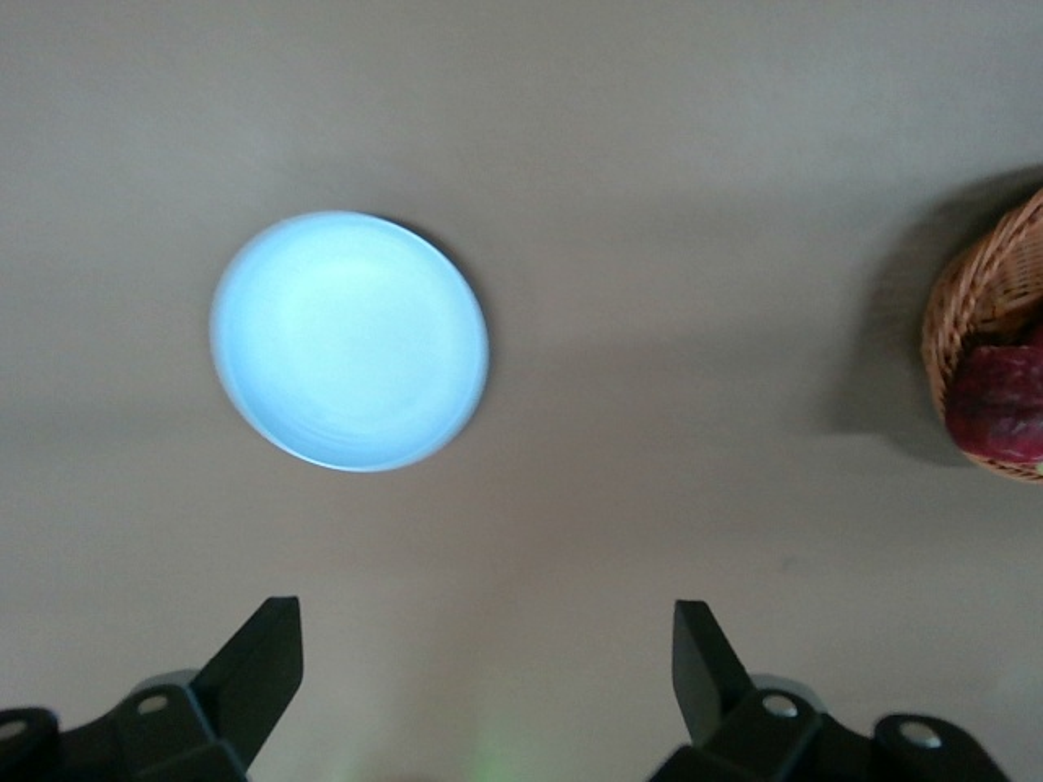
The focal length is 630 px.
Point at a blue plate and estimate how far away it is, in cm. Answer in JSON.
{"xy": [349, 341], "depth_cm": 48.8}
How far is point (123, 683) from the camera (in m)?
0.592
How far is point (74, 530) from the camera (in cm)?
53.7
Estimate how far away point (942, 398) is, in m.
0.463
